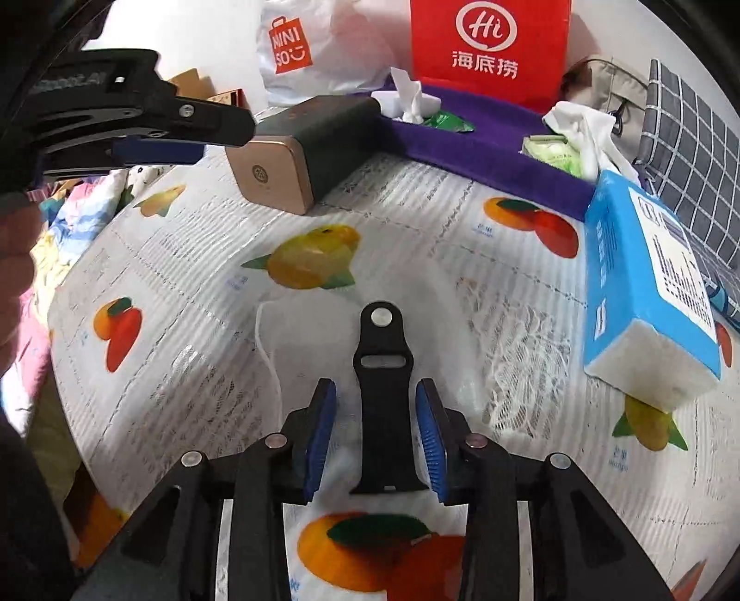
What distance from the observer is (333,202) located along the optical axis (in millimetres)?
210

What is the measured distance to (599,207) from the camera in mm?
153

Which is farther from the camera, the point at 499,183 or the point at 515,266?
the point at 499,183

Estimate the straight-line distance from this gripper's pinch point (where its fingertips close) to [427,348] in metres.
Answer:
0.03

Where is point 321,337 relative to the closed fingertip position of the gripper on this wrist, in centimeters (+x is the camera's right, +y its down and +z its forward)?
(-2.9, -2.5, 1.5)

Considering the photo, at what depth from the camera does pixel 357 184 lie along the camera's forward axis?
0.733 ft

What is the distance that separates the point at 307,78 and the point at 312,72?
1.6 centimetres

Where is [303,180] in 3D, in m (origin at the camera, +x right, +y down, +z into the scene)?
(-0.051, -0.093, 0.178)

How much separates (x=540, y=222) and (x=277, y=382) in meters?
0.22

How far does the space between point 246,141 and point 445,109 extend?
0.35 meters

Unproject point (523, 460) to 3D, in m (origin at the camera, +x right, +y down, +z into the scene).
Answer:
(0.043, 0.042, 0.067)

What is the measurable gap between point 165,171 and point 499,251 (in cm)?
45.2

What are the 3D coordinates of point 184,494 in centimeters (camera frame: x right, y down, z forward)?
(-4.6, 4.3, 4.6)

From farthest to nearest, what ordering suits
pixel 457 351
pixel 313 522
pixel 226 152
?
pixel 226 152 → pixel 457 351 → pixel 313 522

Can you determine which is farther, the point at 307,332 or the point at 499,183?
the point at 499,183

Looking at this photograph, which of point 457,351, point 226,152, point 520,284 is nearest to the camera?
point 457,351

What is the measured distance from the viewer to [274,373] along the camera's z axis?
0.440 ft

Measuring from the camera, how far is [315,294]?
0.524 feet

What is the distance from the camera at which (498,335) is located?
0.14 m

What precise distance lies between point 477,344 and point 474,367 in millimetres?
13

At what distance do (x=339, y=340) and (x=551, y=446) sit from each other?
11.9 cm

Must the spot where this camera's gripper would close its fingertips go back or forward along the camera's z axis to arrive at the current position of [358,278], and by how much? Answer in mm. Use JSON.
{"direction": "forward", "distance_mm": 36}

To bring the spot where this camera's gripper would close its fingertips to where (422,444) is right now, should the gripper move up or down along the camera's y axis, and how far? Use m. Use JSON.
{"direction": "down", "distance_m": 0.019}

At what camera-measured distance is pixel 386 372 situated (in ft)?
0.43

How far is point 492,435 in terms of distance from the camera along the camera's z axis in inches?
4.45

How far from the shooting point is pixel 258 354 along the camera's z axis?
140mm

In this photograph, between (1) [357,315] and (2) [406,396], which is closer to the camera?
(2) [406,396]
